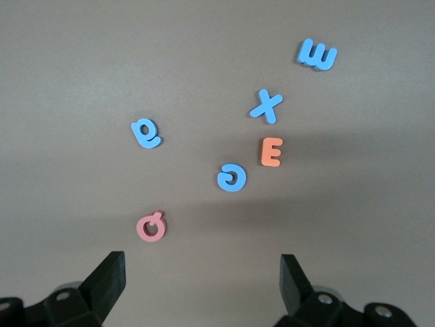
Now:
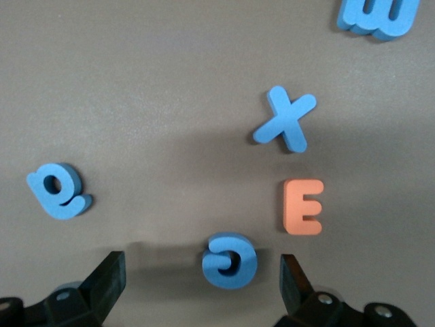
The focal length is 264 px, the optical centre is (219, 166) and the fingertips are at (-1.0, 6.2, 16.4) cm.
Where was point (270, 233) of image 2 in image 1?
[253, 165]
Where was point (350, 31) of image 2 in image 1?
[302, 64]
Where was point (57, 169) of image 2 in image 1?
[147, 122]
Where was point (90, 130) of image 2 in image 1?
[164, 103]
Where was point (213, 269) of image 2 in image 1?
[223, 180]
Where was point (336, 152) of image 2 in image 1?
[291, 126]
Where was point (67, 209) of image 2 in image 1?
[150, 143]
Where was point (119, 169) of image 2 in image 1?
[178, 125]
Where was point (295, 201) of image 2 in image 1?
[267, 148]
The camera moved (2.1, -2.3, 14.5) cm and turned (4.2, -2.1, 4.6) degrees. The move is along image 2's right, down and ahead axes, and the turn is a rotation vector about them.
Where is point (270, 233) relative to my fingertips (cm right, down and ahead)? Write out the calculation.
Match in image 1: (253, 165)
Lens distortion: small
With the camera's turn undone = (253, 165) rotated by (-4.2, 2.1, -4.6) degrees = (264, 181)
Shift in y = 181 - 233 = -52 px
Pixels from centre = 181 - 166 = 15 px
Depth = (focal length × move down - pixels from centre × move ahead) / shift = (264 × (-2.3) - 15 × 14.5) / (-52) = (-607.2 - 217.5) / (-52) = -824.7 / (-52) = 15.9 cm
Right of the camera = (x - centre x) × depth / focal length = (270 - 219) × 15.9 / 264 = 3.1 cm
Down from the camera = (y - centre y) × depth / focal length = (233 - 166) × 15.9 / 264 = 4.0 cm
Offset = (right, down, depth) - fingertips = (3.1, 4.0, 15.9) - (-1.0, 6.2, 16.4) = (4.1, -2.2, -0.5) cm
Between the fingers? no
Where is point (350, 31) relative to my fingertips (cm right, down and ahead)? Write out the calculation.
Match in image 1: (302, 64)
Lens distortion: small
With the camera's turn undone = (302, 64) rotated by (-4.2, 2.1, -4.6) degrees = (303, 78)
Shift in x = 303 - 350 = -47 px
Pixels from centre = 303 - 219 = 84 px
Depth = (focal length × move right - pixels from centre × move ahead) / shift = (264 × 2.1 - 84 × 14.5) / (-47) = (554.4 - 1218) / (-47) = -663.6 / (-47) = 14.1 cm
Right of the camera = (x - centre x) × depth / focal length = (350 - 219) × 14.1 / 264 = 7.0 cm
Down from the camera = (y - centre y) × depth / focal length = (31 - 166) × 14.1 / 264 = -7.2 cm
Offset = (right, down, depth) - fingertips = (7.0, -7.2, 14.1) - (-1.0, 6.2, 16.4) = (8.0, -13.4, -2.3) cm
Between the fingers? no
